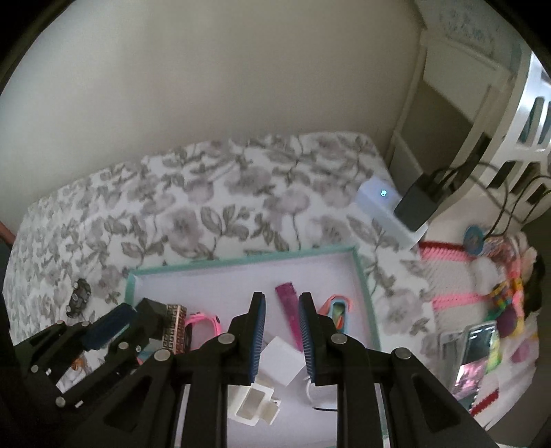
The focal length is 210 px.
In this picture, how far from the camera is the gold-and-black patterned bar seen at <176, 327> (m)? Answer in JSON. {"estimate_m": 0.192}
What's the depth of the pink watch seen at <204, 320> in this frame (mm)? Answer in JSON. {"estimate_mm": 229}
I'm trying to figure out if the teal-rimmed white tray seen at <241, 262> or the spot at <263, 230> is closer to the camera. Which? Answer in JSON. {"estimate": "teal-rimmed white tray seen at <241, 262>"}
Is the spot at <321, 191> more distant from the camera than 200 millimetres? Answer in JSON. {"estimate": true}
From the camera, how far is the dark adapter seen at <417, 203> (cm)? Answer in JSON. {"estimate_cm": 21.1}
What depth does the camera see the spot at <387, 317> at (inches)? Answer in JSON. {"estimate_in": 8.9}
